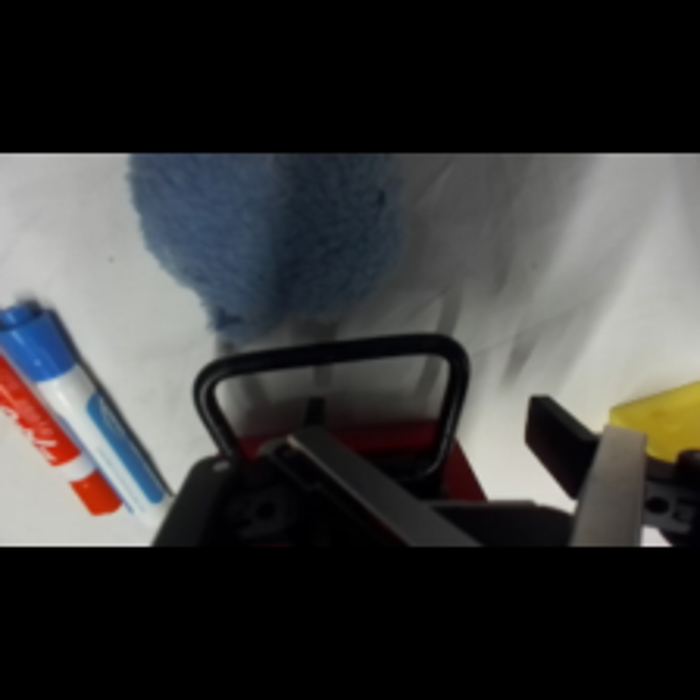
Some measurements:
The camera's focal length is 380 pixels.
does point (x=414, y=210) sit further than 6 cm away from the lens Yep
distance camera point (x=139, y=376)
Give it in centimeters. ~17.1 cm
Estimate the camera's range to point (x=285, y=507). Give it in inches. ~4.1 in
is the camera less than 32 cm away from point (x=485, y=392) Yep
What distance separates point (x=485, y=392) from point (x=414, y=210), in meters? ~0.098 m
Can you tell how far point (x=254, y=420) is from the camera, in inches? ~7.4 in
